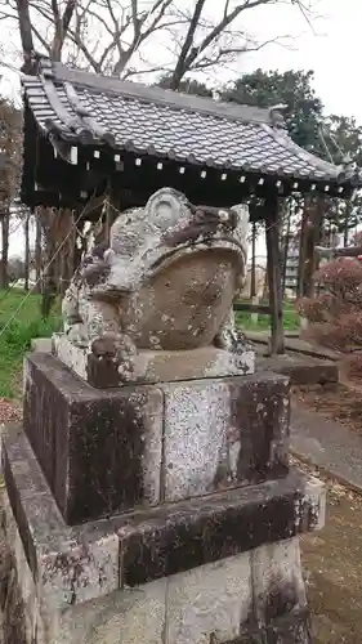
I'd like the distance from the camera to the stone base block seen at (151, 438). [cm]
217.0

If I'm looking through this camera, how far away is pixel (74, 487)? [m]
2.075

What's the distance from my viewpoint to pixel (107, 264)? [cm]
219.0

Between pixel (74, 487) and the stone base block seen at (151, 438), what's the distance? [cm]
32.1

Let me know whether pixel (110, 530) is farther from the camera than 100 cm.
yes

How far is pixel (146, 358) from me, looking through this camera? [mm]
2202

